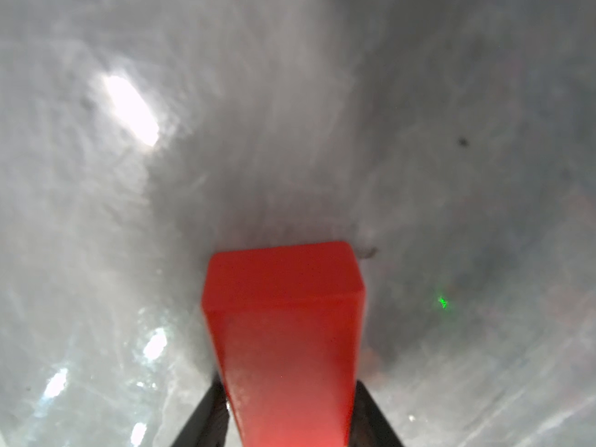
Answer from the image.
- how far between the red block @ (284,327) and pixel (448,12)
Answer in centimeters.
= 5.7
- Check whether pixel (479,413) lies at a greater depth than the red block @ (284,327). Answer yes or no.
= yes
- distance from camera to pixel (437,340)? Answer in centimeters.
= 8.7
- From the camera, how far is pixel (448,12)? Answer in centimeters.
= 4.4
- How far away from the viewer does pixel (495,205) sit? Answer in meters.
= 0.063
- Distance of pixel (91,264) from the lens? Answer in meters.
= 0.064
